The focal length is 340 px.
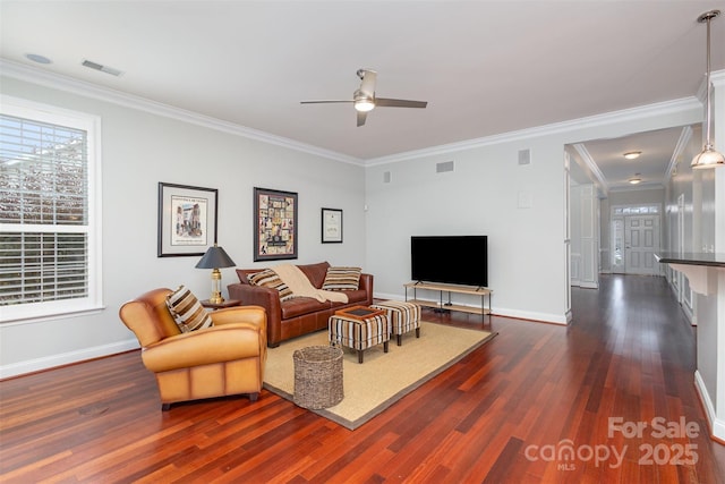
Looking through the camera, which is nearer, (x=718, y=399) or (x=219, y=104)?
(x=718, y=399)

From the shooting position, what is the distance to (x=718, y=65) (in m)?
2.99

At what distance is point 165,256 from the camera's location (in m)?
4.24

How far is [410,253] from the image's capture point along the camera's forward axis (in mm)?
6617

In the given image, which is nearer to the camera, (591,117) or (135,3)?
(135,3)

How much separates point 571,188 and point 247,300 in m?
8.69

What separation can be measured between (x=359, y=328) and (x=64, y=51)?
362 centimetres

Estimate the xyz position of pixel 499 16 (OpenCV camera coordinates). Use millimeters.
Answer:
(989, -1633, 2492)

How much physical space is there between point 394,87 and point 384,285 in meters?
4.22

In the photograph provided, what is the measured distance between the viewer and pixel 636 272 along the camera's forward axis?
11219 millimetres

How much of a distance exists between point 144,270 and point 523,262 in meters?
5.27

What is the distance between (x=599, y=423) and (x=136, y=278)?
467 centimetres

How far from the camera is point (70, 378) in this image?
322cm

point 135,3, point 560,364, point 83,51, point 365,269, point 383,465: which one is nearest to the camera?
point 383,465

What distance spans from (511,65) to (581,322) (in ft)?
13.0

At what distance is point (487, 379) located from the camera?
124 inches

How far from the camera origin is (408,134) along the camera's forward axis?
17.8 feet

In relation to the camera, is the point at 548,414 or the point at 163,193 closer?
the point at 548,414

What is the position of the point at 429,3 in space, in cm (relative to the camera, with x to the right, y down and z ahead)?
(46, -163, 236)

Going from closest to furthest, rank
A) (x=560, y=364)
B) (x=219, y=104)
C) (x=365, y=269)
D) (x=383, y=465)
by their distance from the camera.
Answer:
1. (x=383, y=465)
2. (x=560, y=364)
3. (x=219, y=104)
4. (x=365, y=269)

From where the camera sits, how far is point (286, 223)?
5680 millimetres

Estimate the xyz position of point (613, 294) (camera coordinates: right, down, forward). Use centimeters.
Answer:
(556, 115, 762)

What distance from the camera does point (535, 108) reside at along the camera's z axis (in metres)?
4.33
